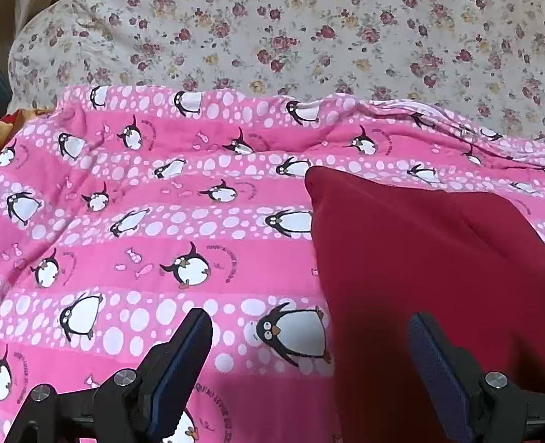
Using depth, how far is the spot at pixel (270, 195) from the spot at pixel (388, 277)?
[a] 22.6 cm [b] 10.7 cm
[a] 22.6 cm
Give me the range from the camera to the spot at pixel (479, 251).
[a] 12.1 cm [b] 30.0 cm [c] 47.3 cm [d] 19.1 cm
[d] 19.1 cm
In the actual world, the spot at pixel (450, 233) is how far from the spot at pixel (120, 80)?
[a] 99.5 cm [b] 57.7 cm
[b] 57.7 cm
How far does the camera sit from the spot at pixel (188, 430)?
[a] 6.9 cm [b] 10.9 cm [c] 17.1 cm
[c] 17.1 cm
